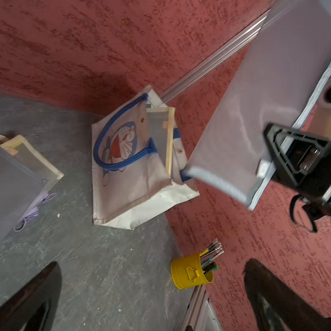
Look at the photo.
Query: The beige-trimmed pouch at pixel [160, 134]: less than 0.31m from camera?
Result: No.
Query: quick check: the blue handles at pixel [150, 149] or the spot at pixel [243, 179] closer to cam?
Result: The spot at pixel [243, 179].
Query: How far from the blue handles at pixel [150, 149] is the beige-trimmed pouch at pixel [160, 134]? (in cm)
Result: 13.1cm.
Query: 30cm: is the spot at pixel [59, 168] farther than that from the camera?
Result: Yes.
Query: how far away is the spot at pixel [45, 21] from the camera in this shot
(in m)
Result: 0.330m.
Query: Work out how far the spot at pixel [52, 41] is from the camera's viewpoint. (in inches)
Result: 14.5in.
